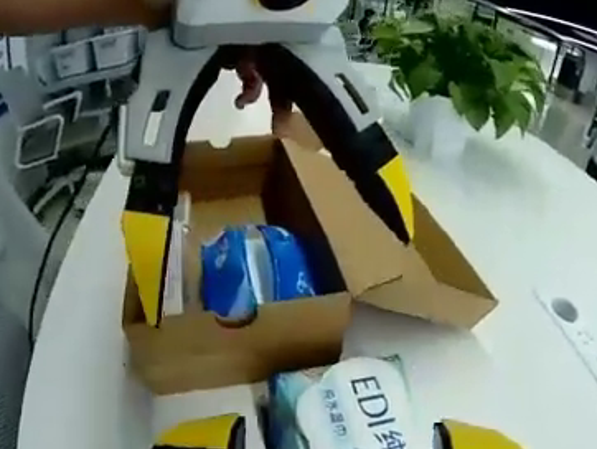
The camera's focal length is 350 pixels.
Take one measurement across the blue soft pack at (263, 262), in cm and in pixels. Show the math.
True size: about 9.2 cm
Endpoints: (201, 286), (300, 249)
Size in the image = sqrt((300 - 201)^2 + (286 - 249)^2) = 106 px
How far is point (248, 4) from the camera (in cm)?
10.6
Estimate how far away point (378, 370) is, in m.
0.216
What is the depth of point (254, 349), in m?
0.231
